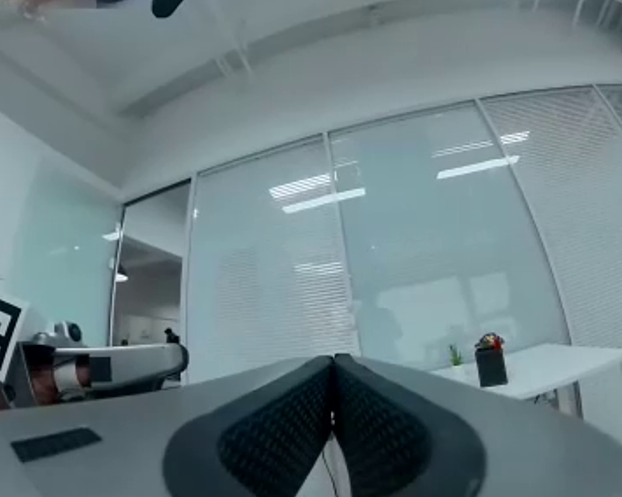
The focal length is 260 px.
**At what distance from the camera does pixel (282, 70) appear? [centimeters] Roughly is fine.**
204

**How far are pixel (535, 247) and pixel (524, 111) from each other? [centimeters] Roughly is fine.**
98

**depth from camera for pixel (524, 111)
[centimeters] Roughly is fine.**
131

**Distance of pixel (160, 158) relative to pixel (282, 70)? [centimeters] Roughly is fine.**
136

